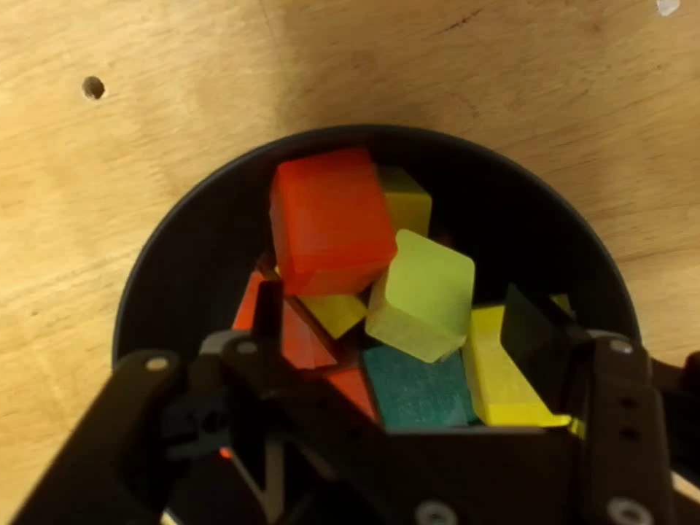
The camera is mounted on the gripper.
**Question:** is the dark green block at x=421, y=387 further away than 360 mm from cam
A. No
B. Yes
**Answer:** A

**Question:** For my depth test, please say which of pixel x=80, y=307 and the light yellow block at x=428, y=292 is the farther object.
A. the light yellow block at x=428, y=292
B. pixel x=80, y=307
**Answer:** B

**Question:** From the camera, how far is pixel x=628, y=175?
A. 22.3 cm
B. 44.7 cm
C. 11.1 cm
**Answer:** A

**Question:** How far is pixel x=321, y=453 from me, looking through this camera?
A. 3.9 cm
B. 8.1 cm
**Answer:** B

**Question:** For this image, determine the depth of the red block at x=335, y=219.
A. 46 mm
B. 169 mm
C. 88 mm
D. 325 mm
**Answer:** B

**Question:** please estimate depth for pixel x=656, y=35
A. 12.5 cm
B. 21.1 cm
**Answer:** B

